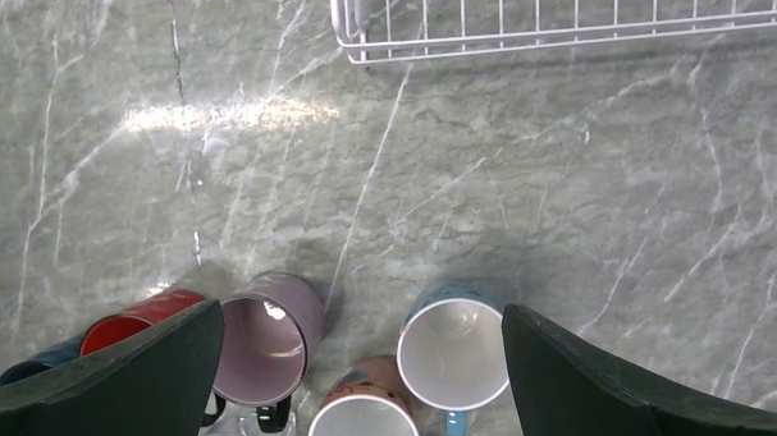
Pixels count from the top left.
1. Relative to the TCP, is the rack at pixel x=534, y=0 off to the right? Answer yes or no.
yes
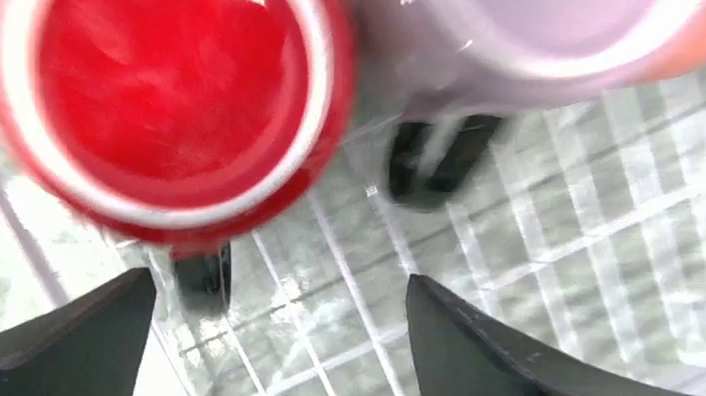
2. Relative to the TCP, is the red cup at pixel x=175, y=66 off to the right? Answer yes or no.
no
